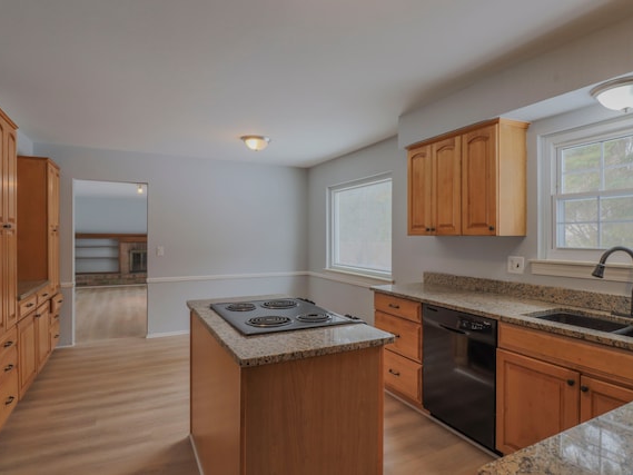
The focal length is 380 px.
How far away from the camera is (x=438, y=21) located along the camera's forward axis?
1851 millimetres

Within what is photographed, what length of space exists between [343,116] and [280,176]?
2447 millimetres

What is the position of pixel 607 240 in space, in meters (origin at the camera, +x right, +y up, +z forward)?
(1.79, -0.02, 2.29)

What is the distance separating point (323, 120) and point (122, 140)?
2335 millimetres

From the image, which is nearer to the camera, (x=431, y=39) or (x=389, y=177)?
(x=431, y=39)

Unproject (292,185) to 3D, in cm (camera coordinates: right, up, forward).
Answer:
(-37, 79, 573)

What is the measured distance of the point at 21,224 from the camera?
3.69 metres

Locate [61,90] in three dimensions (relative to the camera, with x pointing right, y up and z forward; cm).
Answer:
(-186, 107, 279)

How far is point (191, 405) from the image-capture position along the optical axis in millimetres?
2488

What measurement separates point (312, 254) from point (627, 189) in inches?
161

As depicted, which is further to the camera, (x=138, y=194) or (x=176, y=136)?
(x=138, y=194)

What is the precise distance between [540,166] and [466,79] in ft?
2.56

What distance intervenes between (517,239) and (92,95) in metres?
3.31

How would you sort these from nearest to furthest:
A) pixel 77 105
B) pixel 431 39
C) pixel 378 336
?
pixel 378 336
pixel 431 39
pixel 77 105

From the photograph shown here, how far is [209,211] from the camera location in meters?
5.20

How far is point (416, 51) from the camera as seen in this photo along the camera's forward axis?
2.15m

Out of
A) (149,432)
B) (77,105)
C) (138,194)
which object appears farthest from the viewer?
(138,194)

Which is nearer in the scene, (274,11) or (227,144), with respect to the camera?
(274,11)

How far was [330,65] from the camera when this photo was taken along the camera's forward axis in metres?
2.34

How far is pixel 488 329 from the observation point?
85.9 inches

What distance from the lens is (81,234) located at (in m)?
9.71

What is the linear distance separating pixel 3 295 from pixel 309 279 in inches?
153

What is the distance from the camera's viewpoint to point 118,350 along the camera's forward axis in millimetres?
4358
